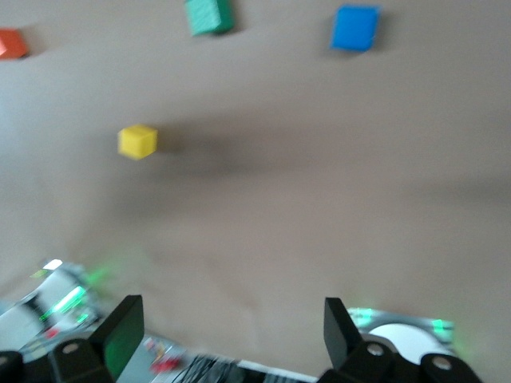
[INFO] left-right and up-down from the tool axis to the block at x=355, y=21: 5.5 in right, then 9.9 in up
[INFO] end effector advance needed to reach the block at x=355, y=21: 10.3 in
